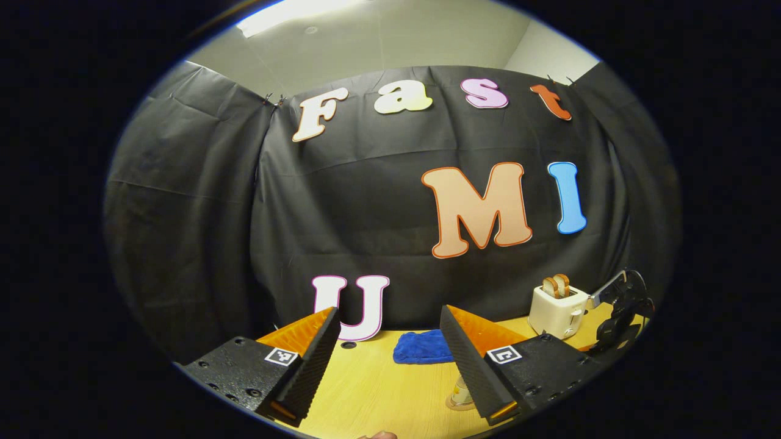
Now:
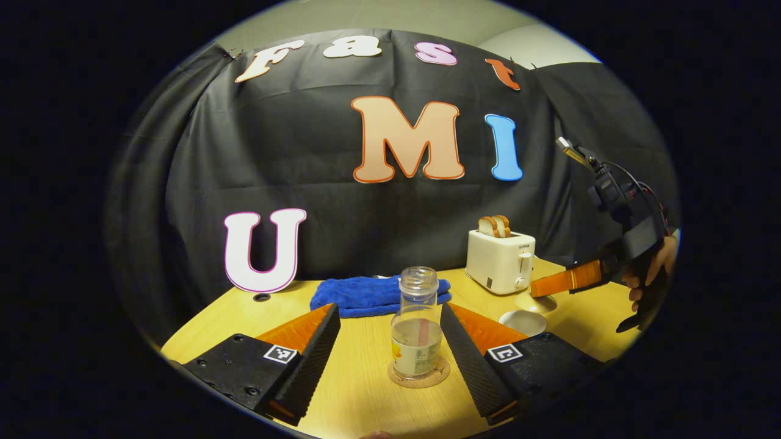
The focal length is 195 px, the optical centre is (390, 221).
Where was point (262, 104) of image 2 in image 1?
[331, 173]
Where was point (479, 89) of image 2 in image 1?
[537, 133]
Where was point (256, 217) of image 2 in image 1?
[343, 281]
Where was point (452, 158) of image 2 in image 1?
[521, 223]
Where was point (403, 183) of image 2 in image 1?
[476, 253]
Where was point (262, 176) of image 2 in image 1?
[345, 246]
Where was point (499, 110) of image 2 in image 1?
[559, 155]
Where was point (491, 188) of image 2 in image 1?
[556, 243]
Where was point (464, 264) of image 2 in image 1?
[527, 314]
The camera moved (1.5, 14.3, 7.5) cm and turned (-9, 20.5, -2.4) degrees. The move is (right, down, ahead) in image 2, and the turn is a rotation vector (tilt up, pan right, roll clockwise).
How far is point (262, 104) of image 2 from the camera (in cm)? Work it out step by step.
Same point in image 1: (331, 173)
Lens distortion: too large to triangulate
Depth ≈ 42.3 cm
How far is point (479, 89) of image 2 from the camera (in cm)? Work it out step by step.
Same point in image 1: (537, 133)
Lens distortion: too large to triangulate
Depth ≈ 52.2 cm
